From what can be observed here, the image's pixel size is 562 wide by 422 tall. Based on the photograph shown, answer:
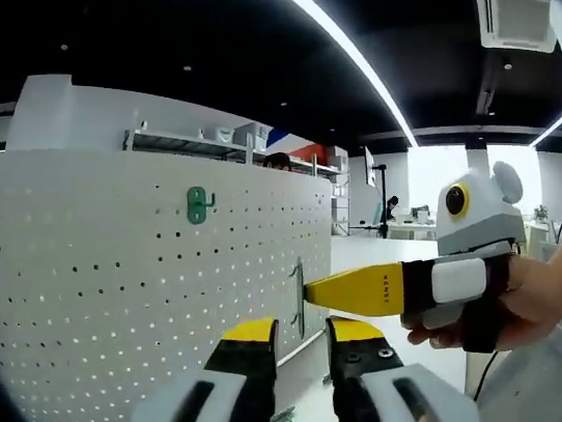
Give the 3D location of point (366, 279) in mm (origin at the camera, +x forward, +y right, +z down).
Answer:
(95, 40, 32)

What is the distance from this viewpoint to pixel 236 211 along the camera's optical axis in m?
0.29

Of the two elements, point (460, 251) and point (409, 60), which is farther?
point (409, 60)

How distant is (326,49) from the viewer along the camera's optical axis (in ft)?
6.42

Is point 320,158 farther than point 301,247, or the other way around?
point 320,158

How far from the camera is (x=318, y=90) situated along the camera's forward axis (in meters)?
2.87

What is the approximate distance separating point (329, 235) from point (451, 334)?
380mm

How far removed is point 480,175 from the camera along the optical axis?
10.9cm

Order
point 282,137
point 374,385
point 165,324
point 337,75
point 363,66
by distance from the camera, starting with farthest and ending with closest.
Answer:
point 282,137 > point 337,75 > point 363,66 > point 165,324 > point 374,385

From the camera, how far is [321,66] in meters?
2.31

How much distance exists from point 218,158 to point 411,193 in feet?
14.85

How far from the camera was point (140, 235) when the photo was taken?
0.647 feet

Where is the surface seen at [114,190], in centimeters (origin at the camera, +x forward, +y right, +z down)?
(17.5, -16.9, -2.2)

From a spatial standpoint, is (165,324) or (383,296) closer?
(383,296)

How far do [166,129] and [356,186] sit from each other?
175.13 inches

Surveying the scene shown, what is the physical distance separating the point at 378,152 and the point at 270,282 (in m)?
5.83

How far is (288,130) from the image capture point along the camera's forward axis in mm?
4135

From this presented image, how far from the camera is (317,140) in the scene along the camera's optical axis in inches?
188.73

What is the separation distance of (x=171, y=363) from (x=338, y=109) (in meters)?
3.97

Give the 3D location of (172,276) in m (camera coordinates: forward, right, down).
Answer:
(0.224, -0.126, 0.074)

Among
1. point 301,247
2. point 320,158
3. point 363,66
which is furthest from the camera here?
point 320,158

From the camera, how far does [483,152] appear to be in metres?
3.80

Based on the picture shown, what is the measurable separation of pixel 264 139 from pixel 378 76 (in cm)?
178.7
